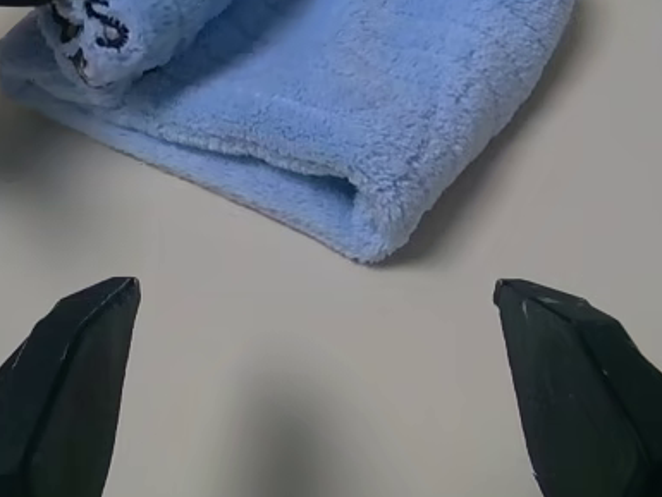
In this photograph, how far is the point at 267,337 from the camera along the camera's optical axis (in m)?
0.182

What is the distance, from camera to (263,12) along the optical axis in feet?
0.738

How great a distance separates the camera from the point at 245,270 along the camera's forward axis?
19.5 cm

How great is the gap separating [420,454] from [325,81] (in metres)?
0.107

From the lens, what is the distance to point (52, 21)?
19.5 cm

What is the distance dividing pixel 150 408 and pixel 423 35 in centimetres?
13.1

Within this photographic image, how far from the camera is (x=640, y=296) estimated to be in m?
0.178

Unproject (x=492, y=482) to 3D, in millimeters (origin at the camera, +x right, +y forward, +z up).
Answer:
(35, 157, -52)

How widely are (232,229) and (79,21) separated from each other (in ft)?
0.245

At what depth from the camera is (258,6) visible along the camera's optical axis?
0.226 metres

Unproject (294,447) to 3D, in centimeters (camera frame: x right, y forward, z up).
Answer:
(-0.9, 16.4, -4.8)

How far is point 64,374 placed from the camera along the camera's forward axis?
88mm

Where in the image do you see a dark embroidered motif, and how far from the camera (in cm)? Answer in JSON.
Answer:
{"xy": [95, 24], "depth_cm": 18.8}

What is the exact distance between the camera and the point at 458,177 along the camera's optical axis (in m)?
0.210
